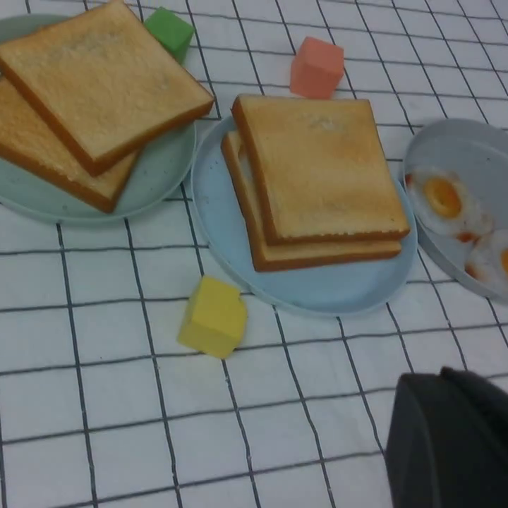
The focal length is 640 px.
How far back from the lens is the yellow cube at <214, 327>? I'd say 393 mm.
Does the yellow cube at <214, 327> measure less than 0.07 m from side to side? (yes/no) Yes.
